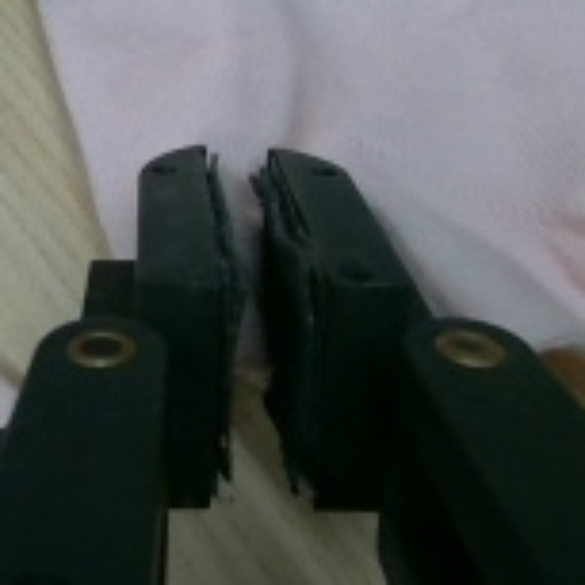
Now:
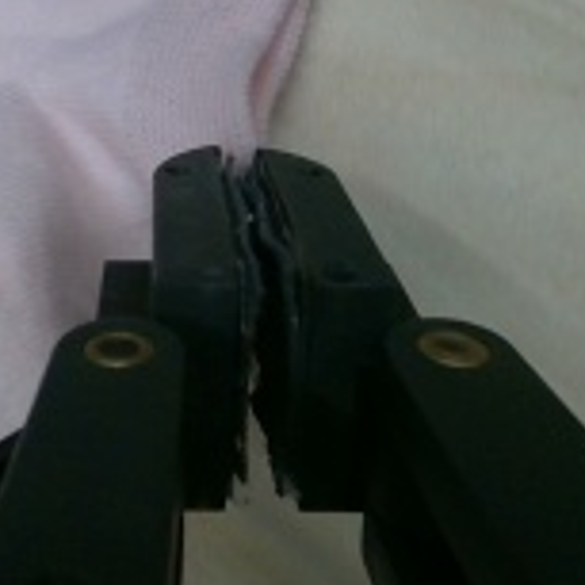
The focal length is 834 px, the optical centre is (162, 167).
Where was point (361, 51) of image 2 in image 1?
out of view
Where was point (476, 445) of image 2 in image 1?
on the gripper
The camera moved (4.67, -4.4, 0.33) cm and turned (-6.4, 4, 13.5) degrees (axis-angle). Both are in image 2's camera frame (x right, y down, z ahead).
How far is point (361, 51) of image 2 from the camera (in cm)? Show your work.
In image 1: out of view, so can't triangulate
Estimated depth: about 12.3 cm
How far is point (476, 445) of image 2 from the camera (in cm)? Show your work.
In image 1: it moves with the camera, so can't triangulate
Estimated depth: about 5.9 cm
